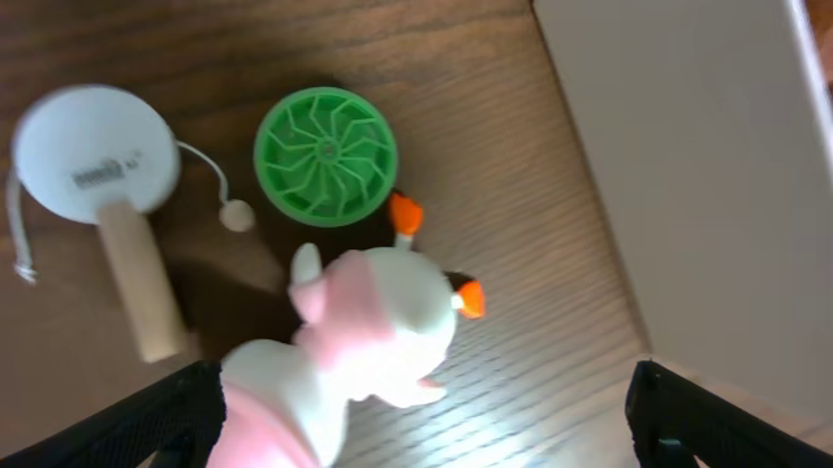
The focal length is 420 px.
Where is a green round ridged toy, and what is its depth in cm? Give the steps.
Pixel: (326, 143)
Edges: (254, 157), (397, 157)
Size in pixels = 397 - 254 = 143 px
True size: about 5.2 cm
Distance from the camera = focal length * true size / size in pixels = 420 * 5.2 / 143 = 15.3 cm
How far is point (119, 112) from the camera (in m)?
0.153
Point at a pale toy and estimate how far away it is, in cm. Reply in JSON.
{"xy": [378, 304], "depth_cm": 14.1}
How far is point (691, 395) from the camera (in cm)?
7.6
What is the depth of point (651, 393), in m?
0.083
